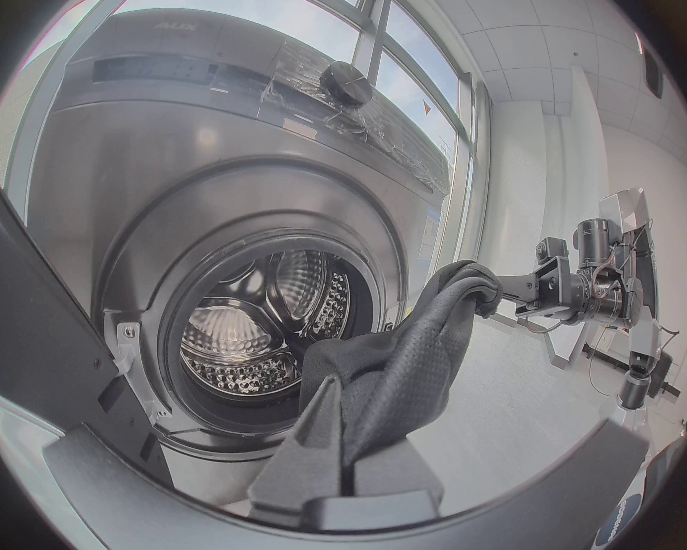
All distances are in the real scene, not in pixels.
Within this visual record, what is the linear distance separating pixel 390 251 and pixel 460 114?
2460 mm

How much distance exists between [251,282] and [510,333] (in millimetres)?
2450

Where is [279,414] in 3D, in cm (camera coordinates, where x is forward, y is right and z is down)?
(27.9, -11.2, 24.6)

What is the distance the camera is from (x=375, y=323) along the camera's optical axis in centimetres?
33.1

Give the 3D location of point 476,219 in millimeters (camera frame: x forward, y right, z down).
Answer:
(1779, 1455, -603)

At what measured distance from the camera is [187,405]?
0.512 ft

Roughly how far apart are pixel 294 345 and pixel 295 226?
0.452 metres

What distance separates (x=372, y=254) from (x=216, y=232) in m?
0.206

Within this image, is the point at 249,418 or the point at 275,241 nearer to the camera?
the point at 275,241

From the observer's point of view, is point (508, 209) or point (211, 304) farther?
point (508, 209)

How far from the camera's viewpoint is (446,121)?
142.4cm

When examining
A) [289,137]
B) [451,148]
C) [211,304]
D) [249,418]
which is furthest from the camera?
[451,148]

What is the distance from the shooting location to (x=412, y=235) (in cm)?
32.0

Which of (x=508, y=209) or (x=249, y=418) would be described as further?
(x=508, y=209)

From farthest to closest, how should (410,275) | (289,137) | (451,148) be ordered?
(451,148), (410,275), (289,137)

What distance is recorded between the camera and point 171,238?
12.2cm

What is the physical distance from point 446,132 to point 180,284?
2281mm

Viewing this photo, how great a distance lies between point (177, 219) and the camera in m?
0.121

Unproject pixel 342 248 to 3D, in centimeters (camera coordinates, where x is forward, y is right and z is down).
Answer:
(23.6, -0.1, -3.3)

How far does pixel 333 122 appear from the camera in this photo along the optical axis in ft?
0.546

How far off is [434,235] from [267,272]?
40.8 centimetres

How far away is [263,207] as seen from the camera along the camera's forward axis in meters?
0.166

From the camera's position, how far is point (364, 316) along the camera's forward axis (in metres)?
0.341
